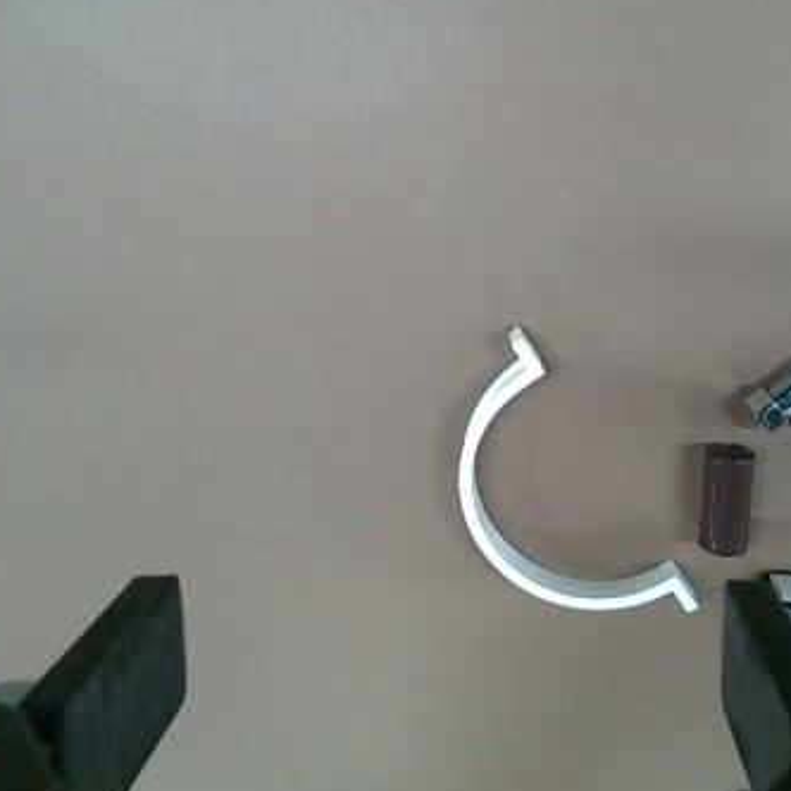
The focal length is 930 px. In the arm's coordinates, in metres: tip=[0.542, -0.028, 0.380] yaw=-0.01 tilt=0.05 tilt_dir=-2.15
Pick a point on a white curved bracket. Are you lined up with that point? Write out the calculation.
White curved bracket: at (663, 582)
Where the gripper would land: (512, 303)
Error right in the image ≈ 0.089 m
Error up in the image ≈ -0.169 m
Image right, in the arm's axes = (cos(yaw), sin(yaw)) = (cos(-0.01), sin(-0.01)) = (1.000, -0.010)
Image up, in the arm's axes = (-sin(yaw), cos(yaw)) = (0.010, 1.000)
Move = error right · image right + error up · image up = 0.089 · (1.000, -0.010) + (-0.169) · (0.010, 1.000) = (0.087, -0.170) m
New position = tip + move = (0.542, -0.028) + (0.087, -0.170) = (0.629, -0.198) m
Length of the move = √(0.087² + (-0.170)²) = 0.191 m
Lined up (within 0.02 m)? 0.191 ≥ 0.02, so no
